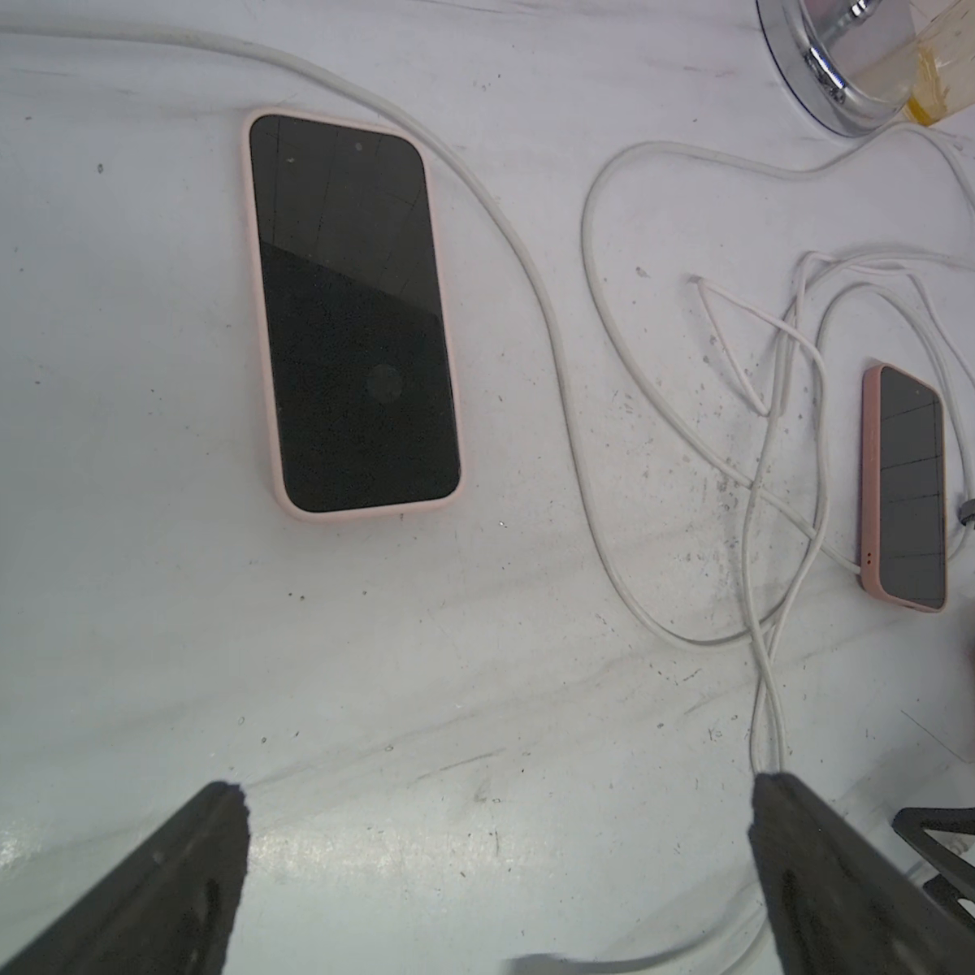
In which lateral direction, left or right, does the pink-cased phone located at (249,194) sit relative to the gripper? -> left
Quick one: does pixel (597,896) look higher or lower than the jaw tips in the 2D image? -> lower
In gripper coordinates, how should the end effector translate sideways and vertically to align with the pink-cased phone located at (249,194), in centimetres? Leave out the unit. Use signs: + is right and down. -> (-8.3, -8.7)
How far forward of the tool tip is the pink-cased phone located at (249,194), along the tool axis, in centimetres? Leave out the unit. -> 16.3
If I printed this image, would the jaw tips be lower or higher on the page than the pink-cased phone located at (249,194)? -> lower
